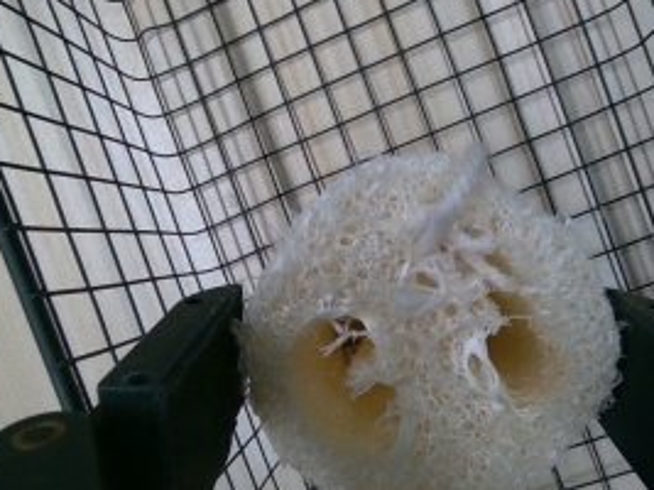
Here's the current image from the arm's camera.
For a person standing where the camera is and facing the same way, which hand, left or right, is farther from the basket at (165,111)?
Answer:
right
Is a leftward sweep from the image centre the one that risks meeting the loofah?
Answer:
no
Suppose the loofah and a cup placed at the exact middle of the image trade positions. Which way does the loofah travel, right or left?
Answer:
left
